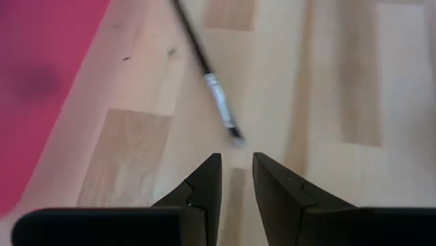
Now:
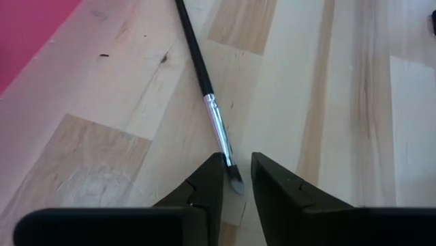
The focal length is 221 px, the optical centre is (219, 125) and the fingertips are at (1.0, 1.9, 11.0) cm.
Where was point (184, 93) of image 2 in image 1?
[190, 76]
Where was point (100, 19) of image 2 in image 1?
[118, 30]
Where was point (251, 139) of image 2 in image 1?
[249, 104]
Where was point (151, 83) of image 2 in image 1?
[164, 73]
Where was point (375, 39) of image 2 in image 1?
out of view
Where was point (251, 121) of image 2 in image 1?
[248, 89]
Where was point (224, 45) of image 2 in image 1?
[219, 29]
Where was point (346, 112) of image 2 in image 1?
[332, 69]
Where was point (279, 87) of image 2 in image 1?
[269, 57]
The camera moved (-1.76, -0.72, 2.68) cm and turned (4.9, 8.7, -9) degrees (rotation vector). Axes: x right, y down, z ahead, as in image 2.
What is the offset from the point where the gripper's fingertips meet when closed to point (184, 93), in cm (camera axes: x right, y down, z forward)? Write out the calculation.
Same point in image 1: (190, 76)
Lens distortion: small
With the camera's turn undone = (190, 76) rotated by (-4.9, -8.7, 9) degrees = (163, 88)
Shift in x = 163 − 184 = -21 px
Pixels from centre = 163 − 219 = -56 px
Depth = (focal length × move right − pixels from centre × move ahead) / shift = (221 × (-1.76) − (-56) × 2.68) / (-21) = (-388.96 − (-150.08)) / (-21) = -238.88 / (-21) = 11.4 cm
Right of the camera = (x − centre x) × depth / focal length = (184 − 219) × 11.4 / 221 = -1.8 cm
Down from the camera = (y − centre y) × depth / focal length = (93 − 125) × 11.4 / 221 = -1.7 cm
Offset = (right, down, depth) − fingertips = (-1.8, -1.7, 11.4) − (1.0, 1.9, 11.0) = (-2.8, -3.6, 0.4) cm
Between the fingers? no
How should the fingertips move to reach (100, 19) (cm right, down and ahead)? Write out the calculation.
Same point in image 1: (118, 30)
Lens distortion: small
With the camera's turn undone = (118, 30) rotated by (-4.9, -8.7, 9) degrees = (95, 27)
Shift in y = 27 − 19 = 8 px, too small to triangulate
Depth ≈ 12.8 cm
Right of the camera = (x − centre x) × depth / focal length = (100 − 219) × 12.8 / 221 = -6.9 cm
Down from the camera = (y − centre y) × depth / focal length = (19 − 125) × 12.8 / 221 = -6.1 cm
Offset = (right, down, depth) − fingertips = (-6.9, -6.1, 12.8) − (1.0, 1.9, 11.0) = (-7.9, -8.0, 1.8) cm
Between the fingers? no
